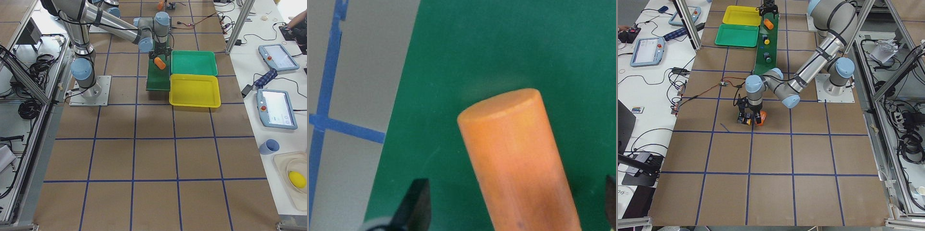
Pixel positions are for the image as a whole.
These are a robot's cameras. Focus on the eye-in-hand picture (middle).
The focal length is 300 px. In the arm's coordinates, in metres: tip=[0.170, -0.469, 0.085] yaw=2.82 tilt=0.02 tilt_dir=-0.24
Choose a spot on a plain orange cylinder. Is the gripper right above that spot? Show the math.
Plain orange cylinder: at (515, 161)
Spot straight below the gripper: (515, 184)
Error right in the image ≈ -0.001 m
Error up in the image ≈ 0.018 m
Image right, in the arm's axes = (cos(yaw), sin(yaw)) = (cos(2.82), sin(2.82)) = (-0.949, 0.316)
Image up, in the arm's axes = (-sin(yaw), cos(yaw)) = (-0.316, -0.949)
Move = error right × image right + error up × image up = -0.001 × (-0.949, 0.316) + 0.018 × (-0.316, -0.949) = (-0.005, -0.017) m
Goal = tip + move = (0.170, -0.469) + (-0.005, -0.017) = (0.165, -0.486) m
Distance to move = √((-0.005)² + (-0.017)²) = 0.018 m
Lined up (within 0.02 m)? 0.018 < 0.02, so yes
